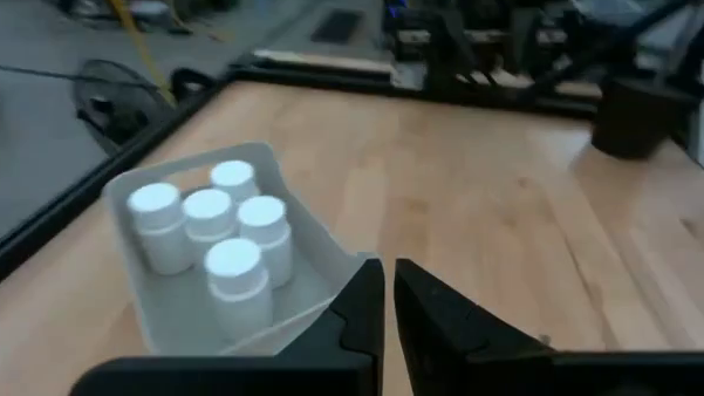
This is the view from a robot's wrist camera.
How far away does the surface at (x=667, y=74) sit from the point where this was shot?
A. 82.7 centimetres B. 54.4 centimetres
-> B
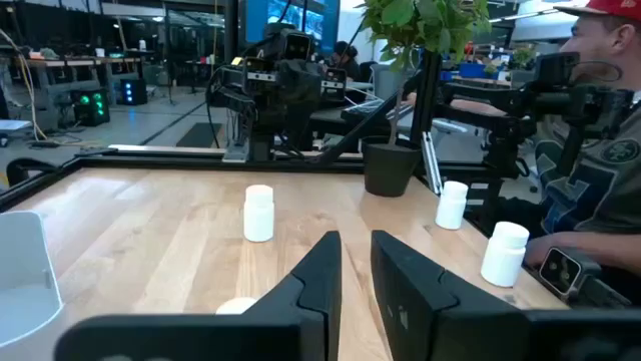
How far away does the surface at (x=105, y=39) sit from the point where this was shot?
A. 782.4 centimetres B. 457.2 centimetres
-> B
